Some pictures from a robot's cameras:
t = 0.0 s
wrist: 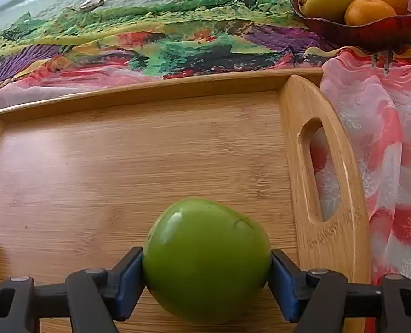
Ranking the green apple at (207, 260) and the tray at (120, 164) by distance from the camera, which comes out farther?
The tray

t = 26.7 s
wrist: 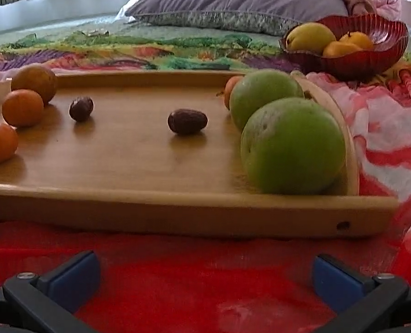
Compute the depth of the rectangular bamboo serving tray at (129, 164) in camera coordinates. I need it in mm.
Around 233 millimetres

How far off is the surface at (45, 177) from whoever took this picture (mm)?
Around 218 millimetres

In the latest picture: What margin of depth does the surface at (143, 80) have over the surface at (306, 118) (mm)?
Around 214 millimetres

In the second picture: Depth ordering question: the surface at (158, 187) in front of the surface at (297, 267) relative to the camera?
No

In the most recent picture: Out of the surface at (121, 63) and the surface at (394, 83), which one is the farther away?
The surface at (121, 63)

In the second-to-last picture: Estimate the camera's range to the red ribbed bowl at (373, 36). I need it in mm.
Around 328 millimetres

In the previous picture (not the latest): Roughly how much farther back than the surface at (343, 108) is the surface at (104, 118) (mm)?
Around 45 millimetres

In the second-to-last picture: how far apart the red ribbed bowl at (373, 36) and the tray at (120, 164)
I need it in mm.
Around 296 millimetres

